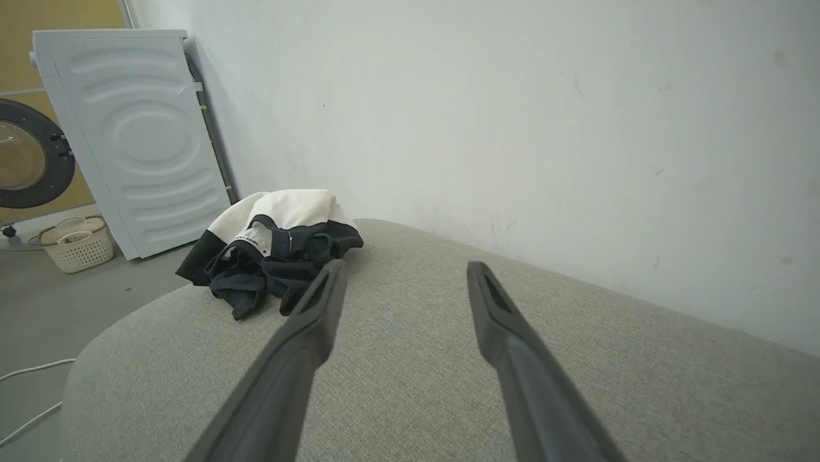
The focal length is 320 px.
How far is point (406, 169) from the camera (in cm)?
72.4
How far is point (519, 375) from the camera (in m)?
0.070
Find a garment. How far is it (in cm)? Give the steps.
Position in the image: (283, 219)
Opposite edges: (218, 297), (331, 193)
Span in pixels = sqrt((331 - 218)^2 + (297 - 193)^2) = 154 px
True span ≈ 19.6 cm
Depth = focal length * true span / span in pixels = 320 * 19.6 / 154 = 40.7 cm
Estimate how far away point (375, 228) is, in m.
0.592
